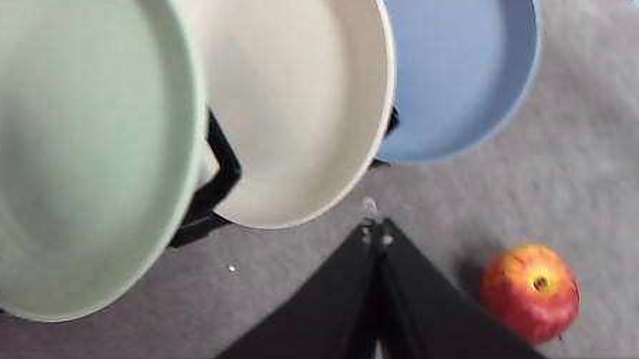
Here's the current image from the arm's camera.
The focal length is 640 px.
Query: Would the green plate at pixel (x=67, y=74) be too far for the gripper if its fingertips can move just 13cm?
a) No
b) Yes
Result: b
Query: With the green plate at pixel (x=67, y=74) as the goal, is the required motion of the apple to the left or to the right in the image?
a) left
b) right
Result: a
Query: The direction from the green plate at pixel (x=67, y=74) to the apple in the image: down or up?
a) up
b) down
Result: b
